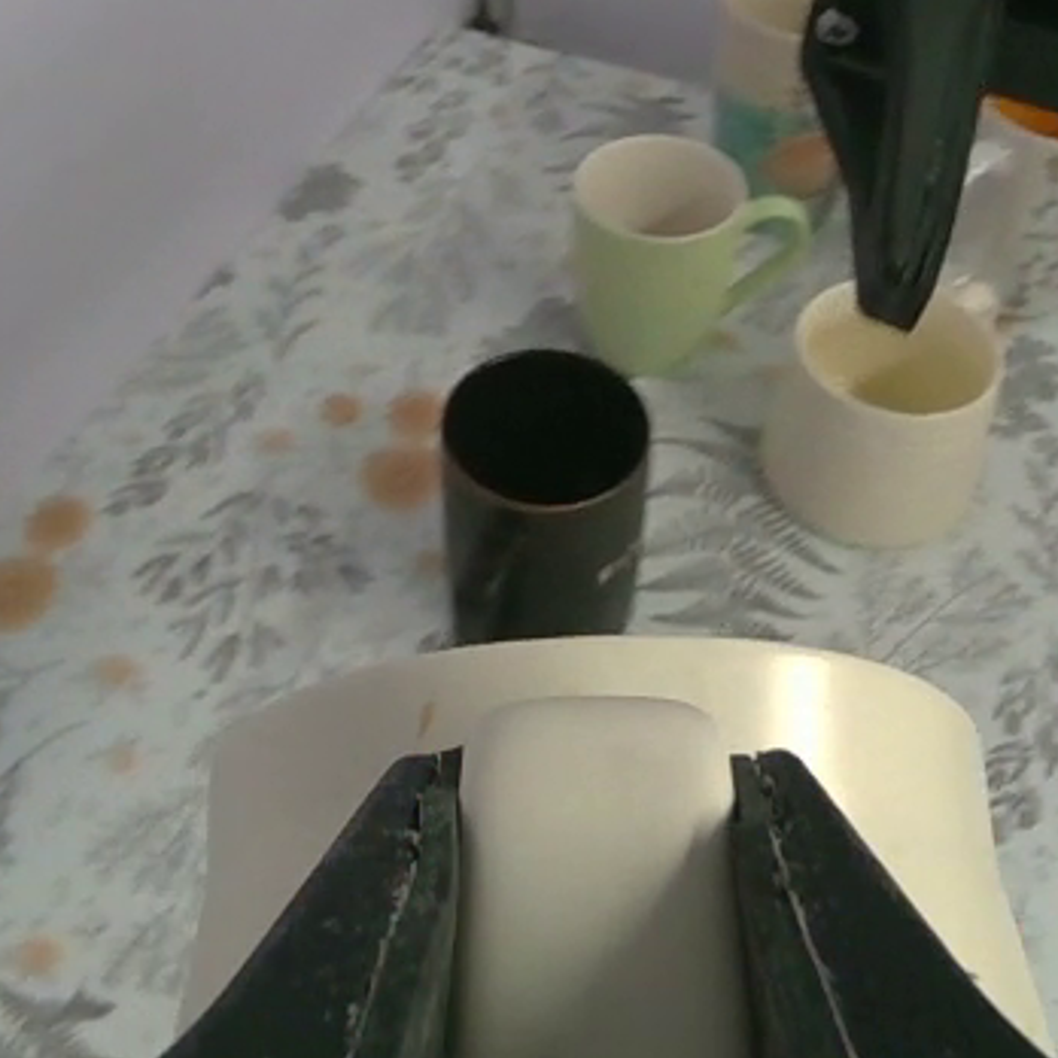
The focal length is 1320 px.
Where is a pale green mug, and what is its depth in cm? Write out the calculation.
Location: (682, 196)
Edge pixels: (578, 309), (737, 169)
Apparent size = √((737 − 578)² + (309 − 169)²) = 212 px
Actual size ≈ 10.4 cm
Depth = focal length × actual size ÷ apparent size = 1320 × 10.4 ÷ 212 = 64.8 cm
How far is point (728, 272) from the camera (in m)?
0.64
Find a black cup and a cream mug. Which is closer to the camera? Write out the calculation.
Black cup: at (548, 424), depth ≈ 55.1 cm
Cream mug: at (898, 384), depth ≈ 61.4 cm
Compare the depths: 55.1 < 61.4
Closer: black cup
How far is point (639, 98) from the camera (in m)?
0.86
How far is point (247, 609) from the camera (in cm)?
57.4
